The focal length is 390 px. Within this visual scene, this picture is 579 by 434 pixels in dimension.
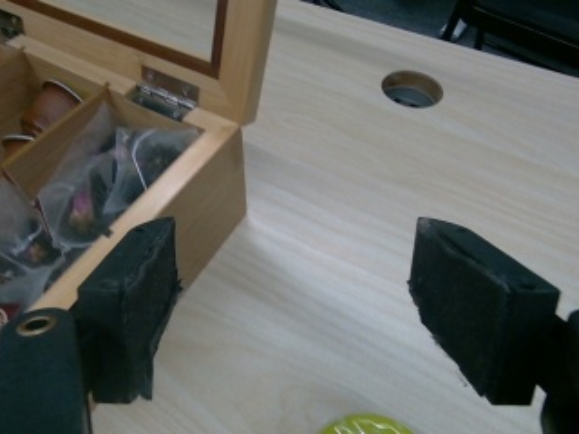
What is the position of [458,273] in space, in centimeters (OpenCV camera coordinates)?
(3.0, 1.0, 7.3)

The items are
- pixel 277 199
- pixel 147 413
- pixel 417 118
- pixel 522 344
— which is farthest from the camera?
pixel 417 118

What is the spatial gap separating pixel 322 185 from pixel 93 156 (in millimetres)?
143

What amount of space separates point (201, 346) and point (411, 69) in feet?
0.946

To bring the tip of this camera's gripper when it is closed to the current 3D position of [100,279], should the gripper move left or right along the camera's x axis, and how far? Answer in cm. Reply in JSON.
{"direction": "left", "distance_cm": 3.3}

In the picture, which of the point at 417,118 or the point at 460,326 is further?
the point at 417,118

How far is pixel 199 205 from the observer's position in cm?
18.8

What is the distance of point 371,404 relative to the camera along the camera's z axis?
19.0 cm

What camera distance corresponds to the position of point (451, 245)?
0.254ft

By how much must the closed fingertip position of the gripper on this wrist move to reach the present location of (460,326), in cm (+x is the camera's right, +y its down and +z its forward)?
(3.1, 1.4, -3.9)

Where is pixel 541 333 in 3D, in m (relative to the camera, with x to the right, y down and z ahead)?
(0.040, 0.019, 0.065)

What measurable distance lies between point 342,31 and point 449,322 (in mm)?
365

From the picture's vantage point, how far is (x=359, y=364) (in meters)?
0.201

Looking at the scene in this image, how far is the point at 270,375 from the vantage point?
0.640 ft

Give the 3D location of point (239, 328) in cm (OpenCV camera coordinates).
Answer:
(-2.7, 5.9, 20.8)

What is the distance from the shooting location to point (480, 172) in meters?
0.282

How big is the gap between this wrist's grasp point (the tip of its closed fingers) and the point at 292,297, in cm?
11.4

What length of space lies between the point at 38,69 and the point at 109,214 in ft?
0.383

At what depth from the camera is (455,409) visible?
0.626 feet

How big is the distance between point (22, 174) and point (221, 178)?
0.094 m

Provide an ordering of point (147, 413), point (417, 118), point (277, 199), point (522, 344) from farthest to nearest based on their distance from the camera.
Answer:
point (417, 118)
point (277, 199)
point (147, 413)
point (522, 344)

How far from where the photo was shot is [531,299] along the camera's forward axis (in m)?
0.064

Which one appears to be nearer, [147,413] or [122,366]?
[122,366]

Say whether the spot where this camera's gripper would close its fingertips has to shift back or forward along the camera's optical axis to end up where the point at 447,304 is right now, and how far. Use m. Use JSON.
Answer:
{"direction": "back", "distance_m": 0.036}

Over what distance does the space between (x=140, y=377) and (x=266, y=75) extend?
0.309 meters

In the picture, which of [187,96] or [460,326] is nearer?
[460,326]

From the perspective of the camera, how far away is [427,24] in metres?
1.549
